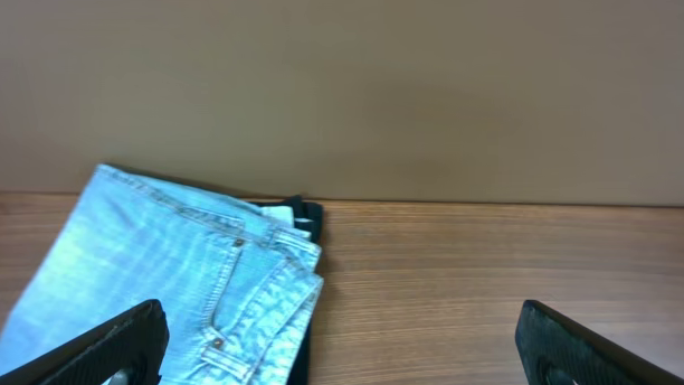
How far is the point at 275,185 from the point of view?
1.483ft

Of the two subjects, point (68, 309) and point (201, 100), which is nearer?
point (201, 100)

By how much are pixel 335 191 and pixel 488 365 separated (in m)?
0.271

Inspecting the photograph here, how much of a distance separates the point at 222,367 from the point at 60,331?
0.159m

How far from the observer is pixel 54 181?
434mm

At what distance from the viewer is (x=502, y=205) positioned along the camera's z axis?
0.523 m

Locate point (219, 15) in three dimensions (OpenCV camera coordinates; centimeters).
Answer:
(-8.3, -12.0, 24.3)

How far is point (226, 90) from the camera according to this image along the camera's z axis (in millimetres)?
306

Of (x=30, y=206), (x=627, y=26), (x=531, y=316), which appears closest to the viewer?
(x=531, y=316)

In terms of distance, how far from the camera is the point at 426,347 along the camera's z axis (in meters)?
0.413

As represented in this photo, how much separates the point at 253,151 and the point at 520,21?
27.0 cm

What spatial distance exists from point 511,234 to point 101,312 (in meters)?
0.492

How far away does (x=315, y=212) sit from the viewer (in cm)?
46.0

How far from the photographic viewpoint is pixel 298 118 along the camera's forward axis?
1.121 ft

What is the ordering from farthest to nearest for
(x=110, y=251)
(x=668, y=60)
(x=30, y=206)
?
(x=30, y=206) > (x=110, y=251) > (x=668, y=60)

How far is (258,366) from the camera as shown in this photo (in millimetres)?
321

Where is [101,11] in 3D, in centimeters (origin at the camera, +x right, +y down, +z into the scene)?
(-16.0, -12.0, 23.8)

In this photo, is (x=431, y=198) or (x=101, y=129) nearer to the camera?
(x=101, y=129)

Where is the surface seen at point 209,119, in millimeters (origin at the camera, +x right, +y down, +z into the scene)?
(-123, -68, 338)

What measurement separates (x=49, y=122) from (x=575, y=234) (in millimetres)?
638

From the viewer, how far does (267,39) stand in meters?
0.263

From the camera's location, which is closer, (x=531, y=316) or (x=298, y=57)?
(x=531, y=316)

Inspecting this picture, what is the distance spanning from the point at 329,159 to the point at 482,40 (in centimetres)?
19.8
